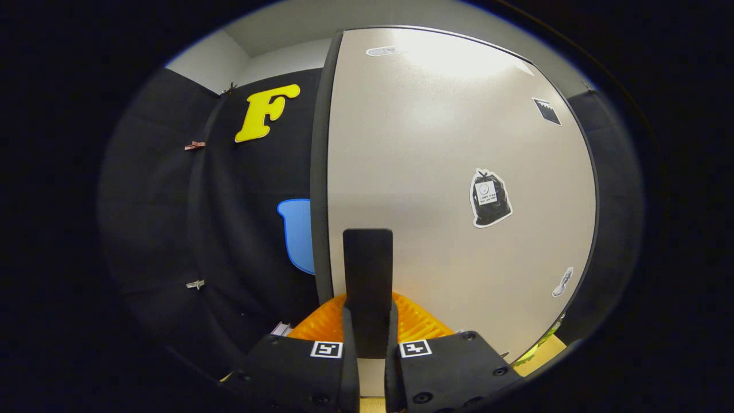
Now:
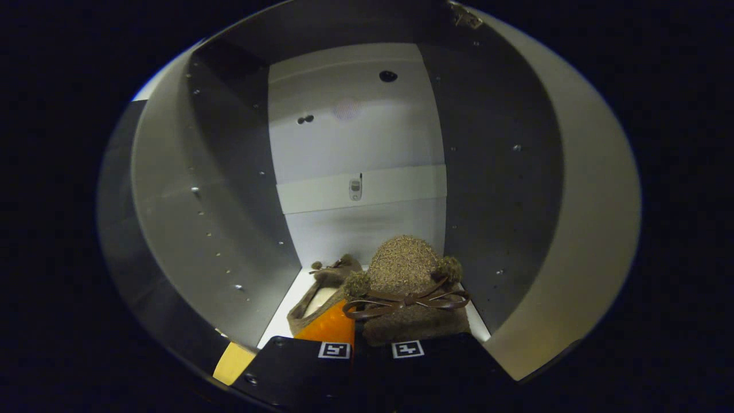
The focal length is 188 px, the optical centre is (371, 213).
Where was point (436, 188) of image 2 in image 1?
hidden
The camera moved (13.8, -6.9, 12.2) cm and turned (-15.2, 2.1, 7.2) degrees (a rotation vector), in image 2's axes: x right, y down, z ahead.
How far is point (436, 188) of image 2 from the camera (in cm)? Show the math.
Match in image 1: hidden, so can't triangulate
Depth by eye ≈ 34.6 cm
